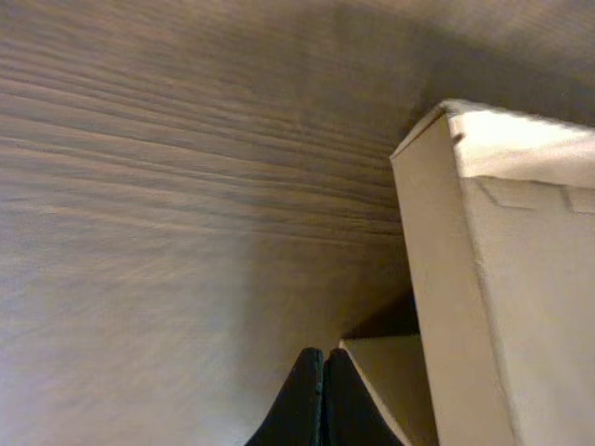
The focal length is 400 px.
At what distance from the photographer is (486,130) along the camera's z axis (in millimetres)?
161

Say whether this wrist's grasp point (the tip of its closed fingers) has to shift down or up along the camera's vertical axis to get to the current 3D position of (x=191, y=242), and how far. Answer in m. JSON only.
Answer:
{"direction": "up", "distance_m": 0.026}

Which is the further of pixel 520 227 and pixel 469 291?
pixel 520 227

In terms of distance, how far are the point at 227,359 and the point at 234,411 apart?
36mm

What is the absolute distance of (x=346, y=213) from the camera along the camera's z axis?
0.195 meters

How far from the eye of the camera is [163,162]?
0.535 feet

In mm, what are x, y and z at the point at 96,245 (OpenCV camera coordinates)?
(-80, 9, 167)

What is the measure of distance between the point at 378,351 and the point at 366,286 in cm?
3.4

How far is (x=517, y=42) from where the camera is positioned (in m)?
0.189

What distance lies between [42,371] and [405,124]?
0.635 ft

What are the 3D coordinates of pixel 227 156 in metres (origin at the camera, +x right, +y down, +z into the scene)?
(-0.028, -0.027, 0.169)

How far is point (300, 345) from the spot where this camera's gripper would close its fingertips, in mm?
125

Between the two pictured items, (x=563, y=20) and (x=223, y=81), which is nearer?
(x=223, y=81)

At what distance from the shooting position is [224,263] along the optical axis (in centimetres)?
18.6

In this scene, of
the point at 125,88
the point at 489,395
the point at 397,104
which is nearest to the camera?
the point at 489,395

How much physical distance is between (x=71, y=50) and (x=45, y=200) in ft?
0.178

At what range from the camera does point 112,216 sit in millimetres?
165

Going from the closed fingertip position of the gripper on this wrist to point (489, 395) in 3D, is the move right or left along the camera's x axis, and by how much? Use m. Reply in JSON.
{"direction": "right", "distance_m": 0.053}

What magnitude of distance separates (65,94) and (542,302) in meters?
0.211

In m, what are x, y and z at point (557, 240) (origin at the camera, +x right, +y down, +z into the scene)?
(0.130, 0.009, 0.190)

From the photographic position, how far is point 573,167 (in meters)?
0.191

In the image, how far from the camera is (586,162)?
0.619 feet

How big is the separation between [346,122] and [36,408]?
185 mm

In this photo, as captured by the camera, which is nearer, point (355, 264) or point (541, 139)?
point (541, 139)

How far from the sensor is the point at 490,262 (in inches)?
6.81

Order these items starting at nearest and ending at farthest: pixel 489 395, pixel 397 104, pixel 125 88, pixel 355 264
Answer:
pixel 489 395 → pixel 125 88 → pixel 397 104 → pixel 355 264

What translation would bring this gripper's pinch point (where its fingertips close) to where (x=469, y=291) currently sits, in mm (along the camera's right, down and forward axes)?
(51, -10, 39)
